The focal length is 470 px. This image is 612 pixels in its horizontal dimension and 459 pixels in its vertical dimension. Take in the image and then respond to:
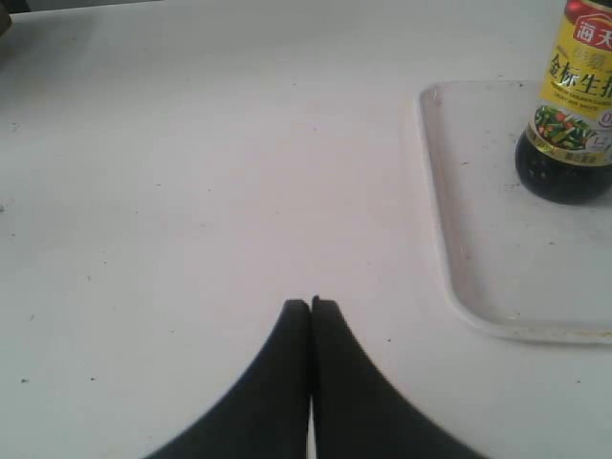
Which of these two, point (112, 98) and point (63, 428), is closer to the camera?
point (63, 428)

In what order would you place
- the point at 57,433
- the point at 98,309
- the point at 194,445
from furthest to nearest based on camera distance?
1. the point at 98,309
2. the point at 57,433
3. the point at 194,445

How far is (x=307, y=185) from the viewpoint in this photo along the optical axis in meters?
0.353

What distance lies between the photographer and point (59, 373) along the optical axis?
0.838 ft

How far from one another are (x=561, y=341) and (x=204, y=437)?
239 mm

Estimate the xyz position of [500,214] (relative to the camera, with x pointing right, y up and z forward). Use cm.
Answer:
(13.2, -0.4, 31.8)

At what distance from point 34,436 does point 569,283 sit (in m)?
0.297

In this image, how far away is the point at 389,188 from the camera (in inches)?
13.59

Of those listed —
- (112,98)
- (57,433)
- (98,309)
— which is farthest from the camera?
(112,98)

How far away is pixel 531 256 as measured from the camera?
0.291 metres

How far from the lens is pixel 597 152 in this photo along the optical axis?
285mm

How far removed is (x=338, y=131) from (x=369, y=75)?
0.102 m

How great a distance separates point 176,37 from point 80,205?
11.31 inches

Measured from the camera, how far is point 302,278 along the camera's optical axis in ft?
0.950

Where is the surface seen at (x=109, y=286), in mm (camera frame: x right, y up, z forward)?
(-121, -49, 295)

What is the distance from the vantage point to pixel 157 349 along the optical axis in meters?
0.262

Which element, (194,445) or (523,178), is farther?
(523,178)

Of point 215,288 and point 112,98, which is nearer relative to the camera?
point 215,288

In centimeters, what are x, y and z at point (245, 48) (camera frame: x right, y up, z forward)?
(-6.6, 17.9, 53.0)

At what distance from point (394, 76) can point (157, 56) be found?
26.2cm

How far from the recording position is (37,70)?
1.700 ft

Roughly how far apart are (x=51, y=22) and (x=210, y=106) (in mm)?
322

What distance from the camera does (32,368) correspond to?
10.17 inches
